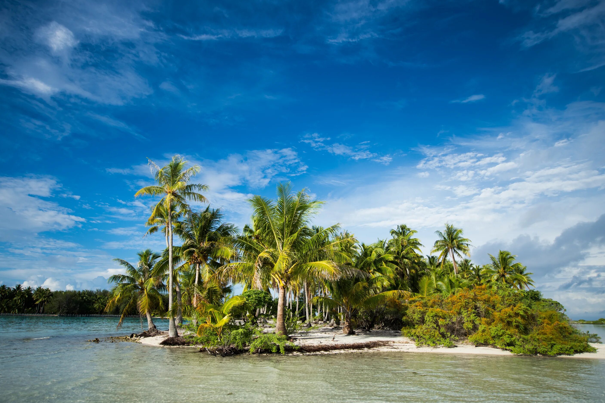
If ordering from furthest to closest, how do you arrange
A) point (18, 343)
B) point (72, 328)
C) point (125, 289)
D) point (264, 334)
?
point (72, 328) → point (125, 289) → point (18, 343) → point (264, 334)

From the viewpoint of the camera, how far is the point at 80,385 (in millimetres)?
8268

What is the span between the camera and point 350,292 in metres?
21.4

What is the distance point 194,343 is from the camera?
16531 millimetres

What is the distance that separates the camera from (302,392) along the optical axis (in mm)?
7534

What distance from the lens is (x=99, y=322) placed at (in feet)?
186

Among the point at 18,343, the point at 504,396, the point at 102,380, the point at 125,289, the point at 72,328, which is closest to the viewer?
the point at 504,396

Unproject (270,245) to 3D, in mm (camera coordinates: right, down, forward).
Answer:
(-1829, 2563, 18307)

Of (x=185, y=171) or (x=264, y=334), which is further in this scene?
(x=185, y=171)

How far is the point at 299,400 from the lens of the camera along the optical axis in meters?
6.77

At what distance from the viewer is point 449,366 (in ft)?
38.5

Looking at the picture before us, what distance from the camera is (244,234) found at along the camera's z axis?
92.5 feet

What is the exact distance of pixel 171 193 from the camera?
20.4 m

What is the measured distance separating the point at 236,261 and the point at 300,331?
395 inches

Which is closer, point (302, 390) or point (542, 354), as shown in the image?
point (302, 390)

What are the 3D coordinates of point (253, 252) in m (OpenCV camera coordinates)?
(-2.83, 3.01, 18.31)

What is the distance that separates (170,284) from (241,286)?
23.2 ft

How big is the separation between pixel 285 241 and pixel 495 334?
11.9 meters

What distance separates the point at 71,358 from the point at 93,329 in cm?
2839

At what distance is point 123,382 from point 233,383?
9.90ft

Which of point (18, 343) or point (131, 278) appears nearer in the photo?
point (18, 343)

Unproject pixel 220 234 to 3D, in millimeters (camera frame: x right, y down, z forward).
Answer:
(-6721, 2802, 26066)

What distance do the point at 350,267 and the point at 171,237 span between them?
442 inches
